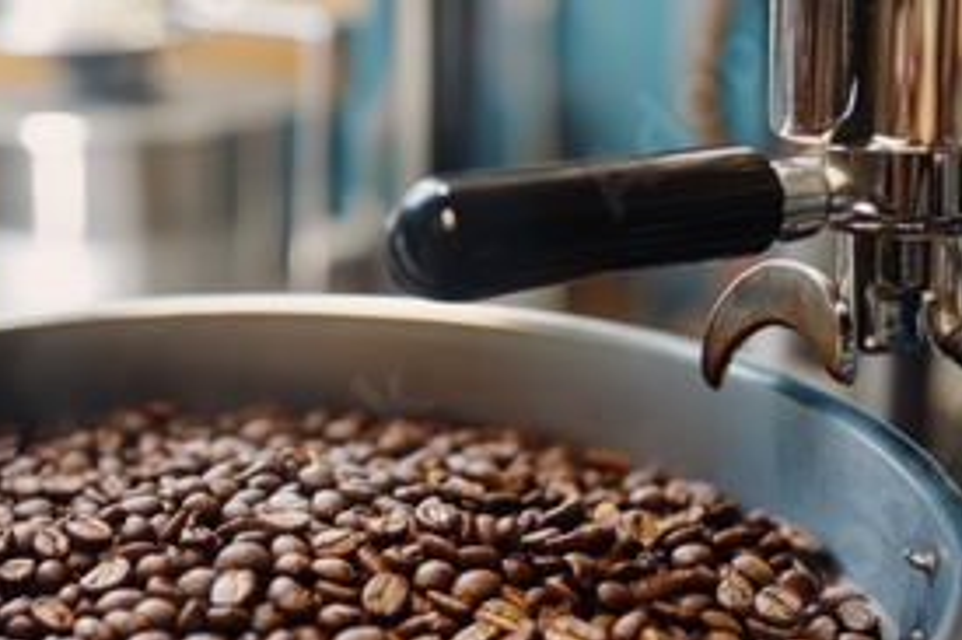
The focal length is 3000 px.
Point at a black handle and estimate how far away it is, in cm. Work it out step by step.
Pixel: (582, 222)
Endpoints: (390, 246), (781, 194)
Apparent size = sqrt((781 - 390)^2 + (246 - 194)^2) = 394 px
Physical size: about 10.0 cm
Distance from the camera = focal length * physical size / apparent size = 3000 * 10.0 / 394 = 76.1 cm
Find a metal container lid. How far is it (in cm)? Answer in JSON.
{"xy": [110, 120], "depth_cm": 167.4}
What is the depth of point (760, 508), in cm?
88.2
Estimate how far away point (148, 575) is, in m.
0.811
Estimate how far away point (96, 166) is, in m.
1.659
